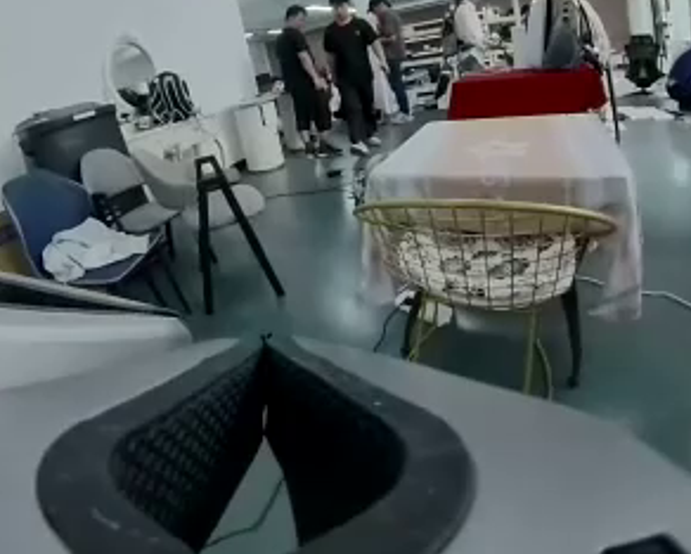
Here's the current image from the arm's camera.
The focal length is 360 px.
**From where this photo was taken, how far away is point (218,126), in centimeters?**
298.4 cm

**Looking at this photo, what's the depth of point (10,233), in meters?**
1.146 m

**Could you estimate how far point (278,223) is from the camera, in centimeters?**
235.3 cm

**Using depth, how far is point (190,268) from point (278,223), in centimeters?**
67.1 cm

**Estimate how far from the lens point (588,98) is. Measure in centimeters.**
139.9 cm

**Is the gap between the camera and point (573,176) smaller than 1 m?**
yes

